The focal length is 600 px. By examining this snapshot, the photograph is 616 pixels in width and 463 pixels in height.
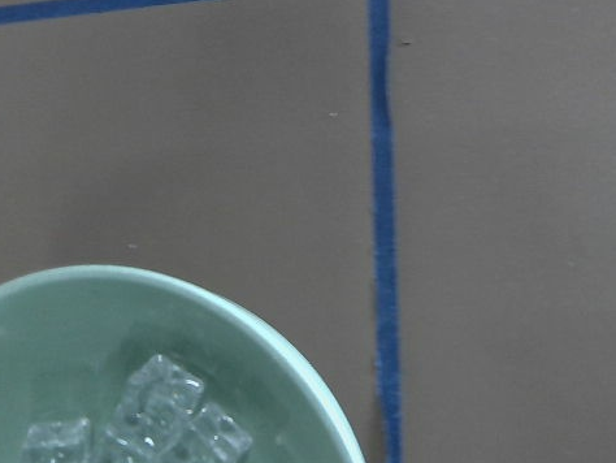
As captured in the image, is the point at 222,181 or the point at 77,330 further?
the point at 222,181

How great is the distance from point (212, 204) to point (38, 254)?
0.303 ft

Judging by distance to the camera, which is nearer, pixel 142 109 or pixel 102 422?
pixel 102 422

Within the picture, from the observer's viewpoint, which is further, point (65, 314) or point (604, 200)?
point (604, 200)

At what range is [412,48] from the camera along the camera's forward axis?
0.270m

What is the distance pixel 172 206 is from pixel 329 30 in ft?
0.368

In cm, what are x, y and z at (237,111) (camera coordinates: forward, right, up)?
(28.6, -3.4, 5.8)

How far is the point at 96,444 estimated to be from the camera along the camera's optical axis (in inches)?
7.99

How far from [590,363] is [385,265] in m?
0.092

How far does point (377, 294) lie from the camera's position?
10.53 inches

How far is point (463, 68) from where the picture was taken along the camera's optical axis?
26.5 centimetres

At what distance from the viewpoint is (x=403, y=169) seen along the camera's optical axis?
0.878ft

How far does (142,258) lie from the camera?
0.952 ft

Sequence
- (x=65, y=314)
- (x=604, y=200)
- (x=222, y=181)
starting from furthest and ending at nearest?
(x=222, y=181)
(x=604, y=200)
(x=65, y=314)

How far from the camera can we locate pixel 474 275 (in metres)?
0.259

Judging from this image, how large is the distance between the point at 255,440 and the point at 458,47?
0.606ft

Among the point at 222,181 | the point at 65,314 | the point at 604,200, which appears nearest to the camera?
the point at 65,314

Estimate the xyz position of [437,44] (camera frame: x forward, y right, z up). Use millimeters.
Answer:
(268, 59, 85)

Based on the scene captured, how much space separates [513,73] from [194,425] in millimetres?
194

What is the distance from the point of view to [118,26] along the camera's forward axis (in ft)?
0.988

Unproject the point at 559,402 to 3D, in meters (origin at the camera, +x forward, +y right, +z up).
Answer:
(0.248, 0.103, -0.070)

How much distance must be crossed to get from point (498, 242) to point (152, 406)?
153mm

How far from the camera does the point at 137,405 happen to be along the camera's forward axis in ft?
0.662
